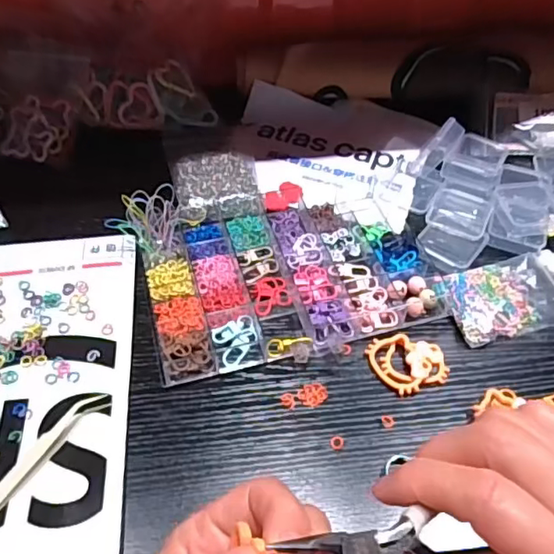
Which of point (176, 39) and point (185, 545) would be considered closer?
point (185, 545)

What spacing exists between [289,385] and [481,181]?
25.5cm

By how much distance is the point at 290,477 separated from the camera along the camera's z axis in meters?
0.34

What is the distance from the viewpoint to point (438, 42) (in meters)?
0.56

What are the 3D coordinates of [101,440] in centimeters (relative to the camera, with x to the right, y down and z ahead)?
(-10.7, 9.9, 34.6)

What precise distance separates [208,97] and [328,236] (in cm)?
20.6

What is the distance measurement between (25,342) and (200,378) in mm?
125

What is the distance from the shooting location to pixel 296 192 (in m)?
0.49

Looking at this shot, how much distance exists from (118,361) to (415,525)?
0.24m

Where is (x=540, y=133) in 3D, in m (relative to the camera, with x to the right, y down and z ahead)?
(0.242, -0.132, 0.523)

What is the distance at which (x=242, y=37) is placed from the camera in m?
0.56

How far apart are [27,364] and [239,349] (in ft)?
0.47

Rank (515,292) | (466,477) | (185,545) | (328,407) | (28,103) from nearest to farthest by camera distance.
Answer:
(466,477) → (185,545) → (328,407) → (515,292) → (28,103)

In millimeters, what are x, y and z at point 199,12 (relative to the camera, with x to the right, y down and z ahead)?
(-75, -255, 547)

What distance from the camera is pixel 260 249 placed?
1.474 ft

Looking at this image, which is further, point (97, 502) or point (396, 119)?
point (396, 119)

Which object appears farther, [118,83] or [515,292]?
[118,83]

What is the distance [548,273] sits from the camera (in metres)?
0.44

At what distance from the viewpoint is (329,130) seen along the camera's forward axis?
55.0 cm

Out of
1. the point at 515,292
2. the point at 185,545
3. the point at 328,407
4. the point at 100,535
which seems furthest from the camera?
the point at 515,292

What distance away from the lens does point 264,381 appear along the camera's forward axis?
37.9 centimetres

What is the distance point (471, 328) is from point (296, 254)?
0.14 m

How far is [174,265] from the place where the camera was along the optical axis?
1.422 feet
